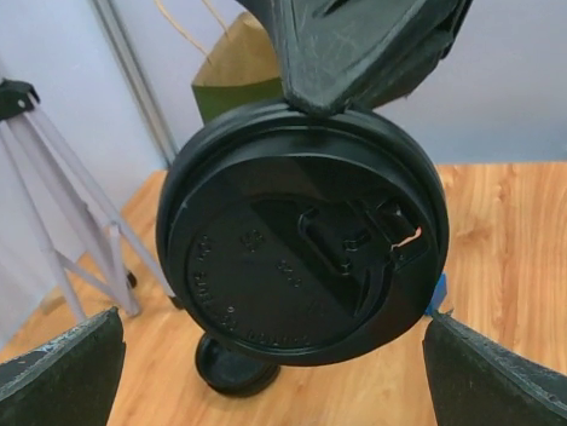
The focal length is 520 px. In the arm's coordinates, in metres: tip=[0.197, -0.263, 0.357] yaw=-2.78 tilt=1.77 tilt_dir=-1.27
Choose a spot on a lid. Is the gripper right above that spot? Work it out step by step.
Lid: at (301, 234)
Going straight down, the gripper lands: below the picture
Error right in the picture ≈ 0.014 m
Error up in the picture ≈ 0.014 m
Picture right, in the arm's axes = (cos(yaw), sin(yaw)) = (cos(-2.78), sin(-2.78)) = (-0.935, -0.354)
Picture up, in the arm's axes = (-sin(yaw), cos(yaw)) = (0.354, -0.935)
Move = error right × picture right + error up × picture up = 0.014 × (-0.935, -0.354) + 0.014 × (0.354, -0.935) = (-0.008, -0.018) m
Target = tip + move = (0.197, -0.263) + (-0.008, -0.018) = (0.189, -0.281) m
Distance to move = √((-0.008)² + (-0.018)²) = 0.01970 m
Lined up (within 0.02 m)? 0.01970 < 0.02, so yes
